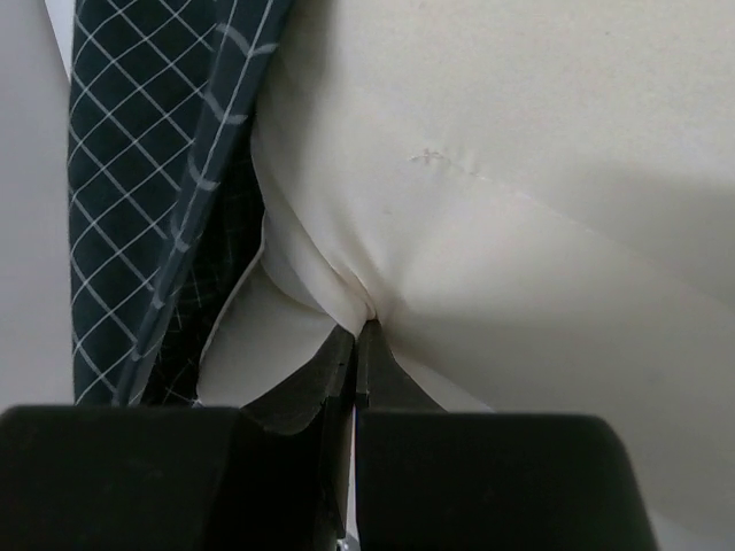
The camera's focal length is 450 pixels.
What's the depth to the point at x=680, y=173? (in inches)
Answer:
4.3
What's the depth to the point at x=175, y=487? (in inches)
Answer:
1.2
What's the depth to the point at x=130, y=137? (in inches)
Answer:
8.1
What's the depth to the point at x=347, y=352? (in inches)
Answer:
4.4
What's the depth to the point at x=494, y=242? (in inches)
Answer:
5.4
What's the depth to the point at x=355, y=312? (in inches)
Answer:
6.1
